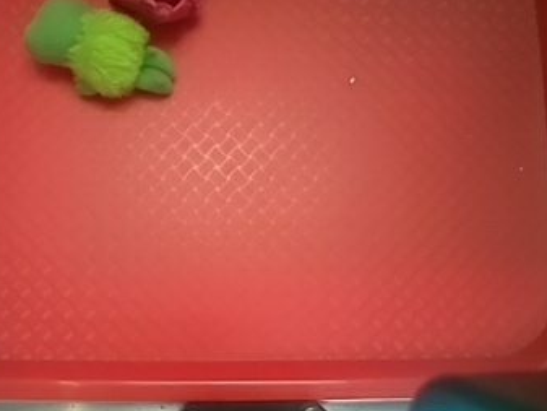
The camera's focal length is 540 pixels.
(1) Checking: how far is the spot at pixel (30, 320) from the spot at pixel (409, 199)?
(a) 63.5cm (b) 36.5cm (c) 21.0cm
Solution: c
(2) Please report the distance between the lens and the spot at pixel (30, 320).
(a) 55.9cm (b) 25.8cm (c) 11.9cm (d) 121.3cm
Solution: b
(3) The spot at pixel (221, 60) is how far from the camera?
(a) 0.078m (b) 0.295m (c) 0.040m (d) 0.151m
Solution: b
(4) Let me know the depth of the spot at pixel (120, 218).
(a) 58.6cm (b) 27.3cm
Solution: b
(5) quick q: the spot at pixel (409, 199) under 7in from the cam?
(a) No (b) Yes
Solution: a
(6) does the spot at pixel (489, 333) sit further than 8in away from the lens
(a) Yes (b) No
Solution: a
